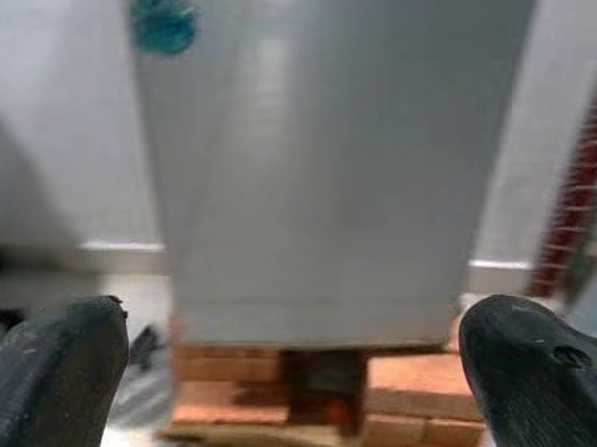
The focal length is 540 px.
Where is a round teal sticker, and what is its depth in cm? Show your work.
Location: (163, 20)
Endpoints: (130, 21), (197, 21)
Size in the image = 197 − 130 = 67 px
Physical size ≈ 7.4 cm
Distance from the camera = focal length × physical size / size in the image = 540 × 7.4 / 67 = 59.6 cm
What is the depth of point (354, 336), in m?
0.863
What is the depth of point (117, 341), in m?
0.097
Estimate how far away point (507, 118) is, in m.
0.646
